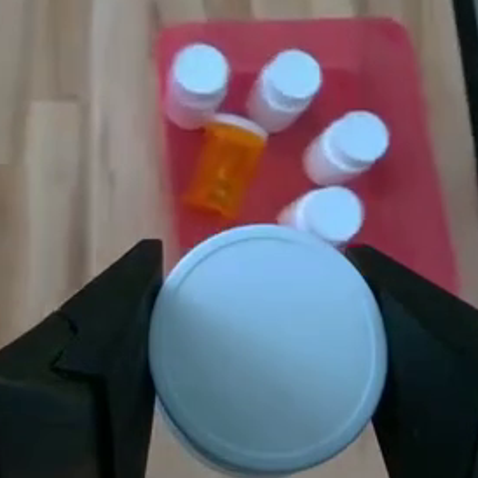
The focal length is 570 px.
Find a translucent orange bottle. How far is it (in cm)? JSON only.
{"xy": [229, 154], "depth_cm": 40.2}
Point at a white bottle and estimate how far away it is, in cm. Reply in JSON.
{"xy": [286, 84], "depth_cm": 38.0}
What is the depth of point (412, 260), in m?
0.42
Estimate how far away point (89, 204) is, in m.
0.41
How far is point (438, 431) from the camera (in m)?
0.07
